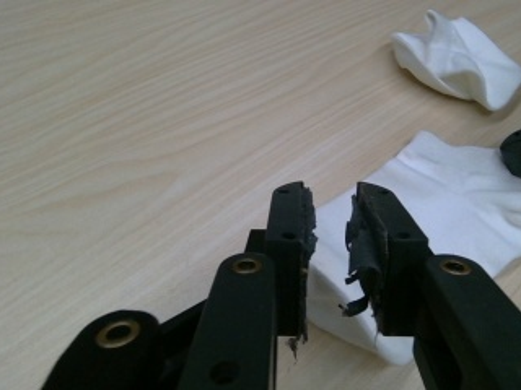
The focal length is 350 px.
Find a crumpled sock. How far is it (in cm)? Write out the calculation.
Position in the image: (459, 57)
Edge pixels: (424, 35), (508, 105)
Size in the image = sqrt((508 - 424)^2 + (105 - 35)^2) = 109 px
Actual size ≈ 8.1 cm
Depth = focal length * actual size / size in the image = 350 * 8.1 / 109 = 26.0 cm
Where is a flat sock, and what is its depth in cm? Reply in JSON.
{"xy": [450, 212], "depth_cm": 19.1}
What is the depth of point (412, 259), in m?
0.072
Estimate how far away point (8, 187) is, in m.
0.179
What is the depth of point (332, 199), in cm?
19.3
